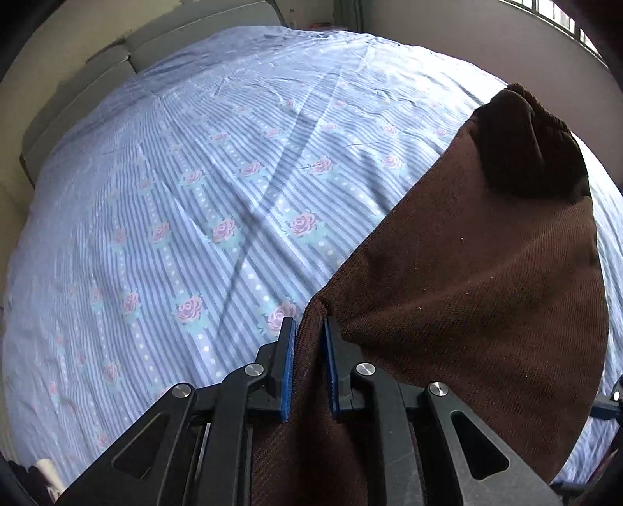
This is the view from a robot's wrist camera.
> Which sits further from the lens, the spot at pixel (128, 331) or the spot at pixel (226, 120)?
Farther: the spot at pixel (226, 120)
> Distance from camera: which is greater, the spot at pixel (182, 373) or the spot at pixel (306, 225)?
Looks like the spot at pixel (306, 225).
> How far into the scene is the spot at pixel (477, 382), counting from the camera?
The depth is 0.085 m.
